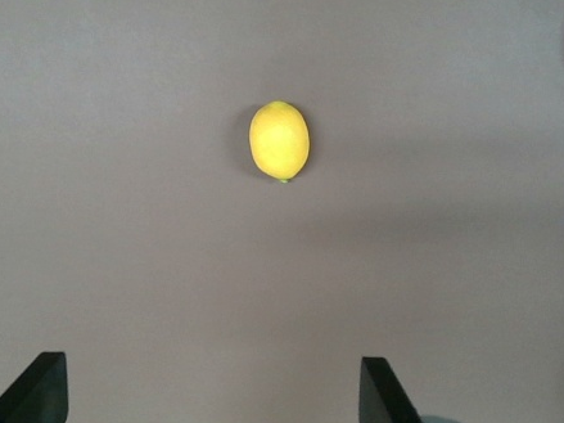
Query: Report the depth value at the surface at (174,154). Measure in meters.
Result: 0.580m.
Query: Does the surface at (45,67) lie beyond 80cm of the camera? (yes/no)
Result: No.
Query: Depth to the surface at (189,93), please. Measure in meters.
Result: 0.566m.
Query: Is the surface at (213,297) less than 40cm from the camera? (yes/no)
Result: No.
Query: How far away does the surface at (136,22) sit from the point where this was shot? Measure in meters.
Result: 0.543m.
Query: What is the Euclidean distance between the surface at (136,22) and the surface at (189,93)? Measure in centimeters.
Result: 9.8cm.
